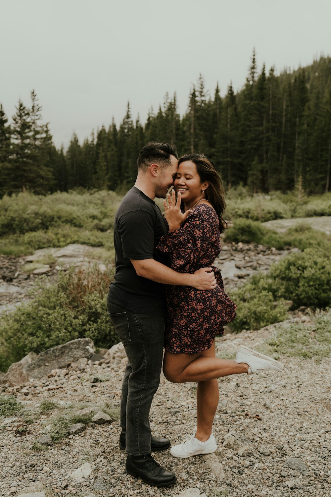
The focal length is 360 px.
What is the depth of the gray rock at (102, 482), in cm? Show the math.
Opposite edges: (92, 486), (111, 486)
True span ≈ 13.0 cm
Span in pixels = 111 − 92 = 19 px
Distance from the camera = focal length × true span ÷ span in pixels = 360 × 13.0 ÷ 19 = 246.3 cm
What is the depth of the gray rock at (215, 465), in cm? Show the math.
Opposite edges: (207, 454), (222, 481)
True span ≈ 22.4 cm
Span in pixels = √((222 − 207)² + (481 − 454)²) = 31 px
Distance from the camera = focal length × true span ÷ span in pixels = 360 × 22.4 ÷ 31 = 260.1 cm
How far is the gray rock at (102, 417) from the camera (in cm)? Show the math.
Opposite edges: (92, 416), (112, 420)
True span ≈ 18.9 cm
Span in pixels = √((112 − 92)² + (420 − 416)²) = 20 px
Distance from the camera = focal length × true span ÷ span in pixels = 360 × 18.9 ÷ 20 = 340.2 cm
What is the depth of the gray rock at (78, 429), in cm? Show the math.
Opposite edges: (68, 431), (86, 426)
True span ≈ 15.9 cm
Span in pixels = √((86 − 68)² + (431 − 426)²) = 19 px
Distance from the camera = focal length × true span ÷ span in pixels = 360 × 15.9 ÷ 19 = 301.3 cm
